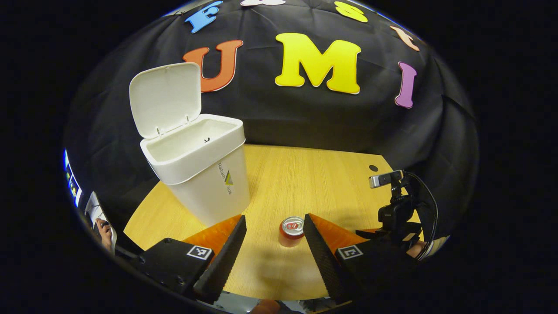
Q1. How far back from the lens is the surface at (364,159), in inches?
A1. 24.3 in

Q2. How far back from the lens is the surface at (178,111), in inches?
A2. 10.3 in

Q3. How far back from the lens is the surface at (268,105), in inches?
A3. 19.8 in

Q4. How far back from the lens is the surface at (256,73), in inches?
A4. 16.6 in

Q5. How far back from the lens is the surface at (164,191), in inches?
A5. 15.7 in

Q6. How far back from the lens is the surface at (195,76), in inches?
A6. 9.7 in

